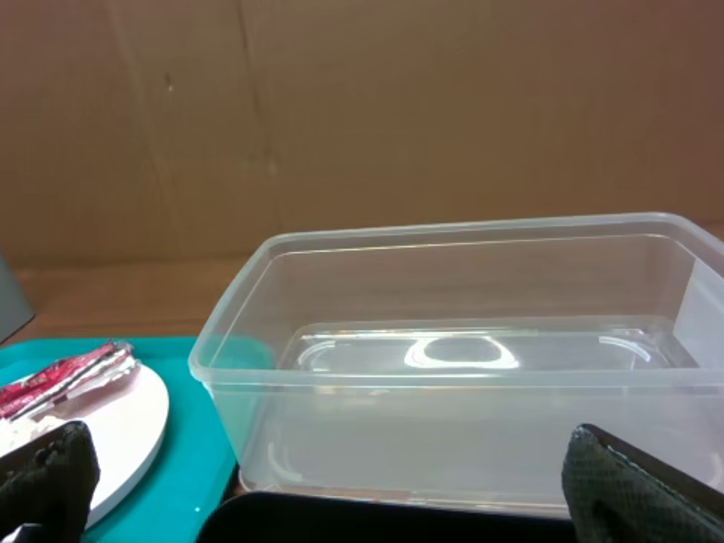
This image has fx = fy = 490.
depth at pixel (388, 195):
23.4 in
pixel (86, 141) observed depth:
23.1 in
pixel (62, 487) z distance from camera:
3.2 in
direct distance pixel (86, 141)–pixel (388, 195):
15.1 in
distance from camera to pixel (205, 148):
22.9 in
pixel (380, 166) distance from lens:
22.8 in
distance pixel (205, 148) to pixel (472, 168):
12.5 in
